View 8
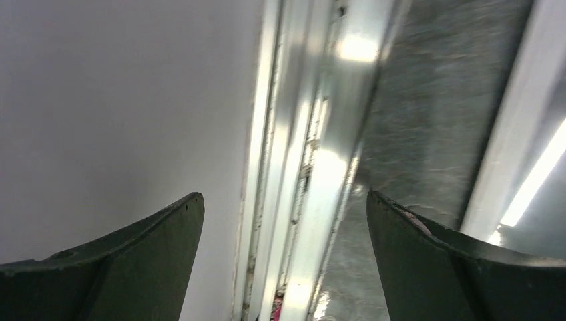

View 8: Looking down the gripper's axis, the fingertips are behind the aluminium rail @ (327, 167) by 2.2 cm.
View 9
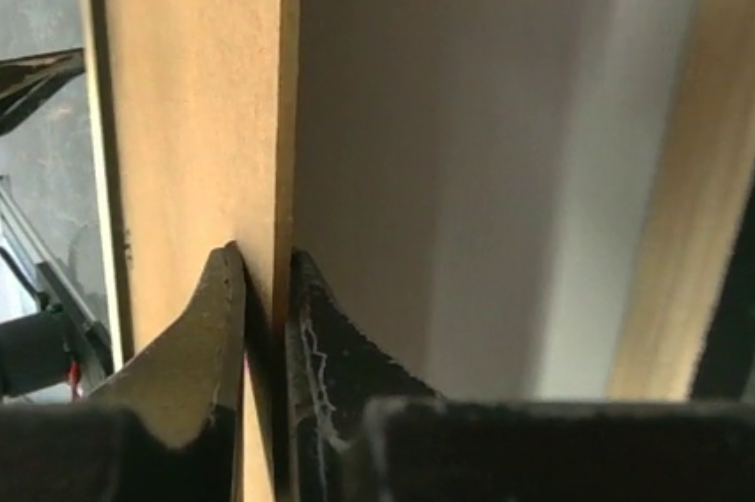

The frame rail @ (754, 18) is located 9.5 cm from the end effector's fingertips.
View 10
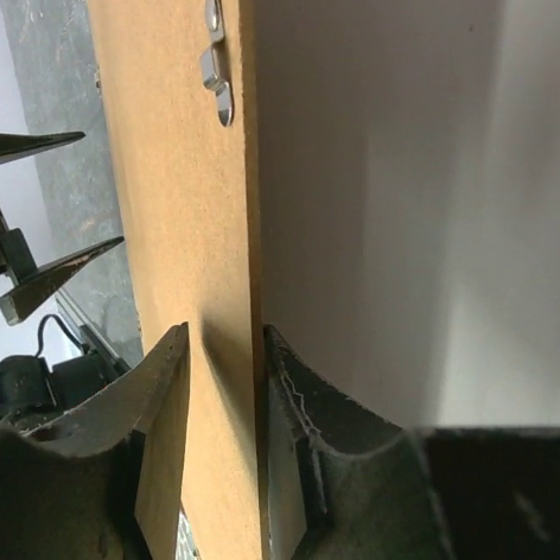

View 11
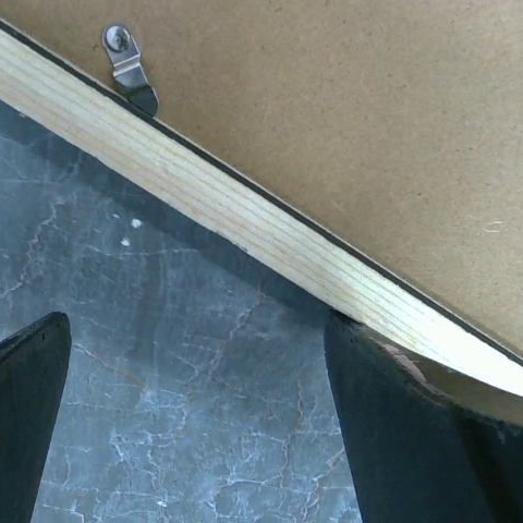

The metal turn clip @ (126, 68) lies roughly 7.6 cm from the fingertips.
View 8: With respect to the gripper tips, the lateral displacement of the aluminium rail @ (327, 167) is 2.5 cm to the right.
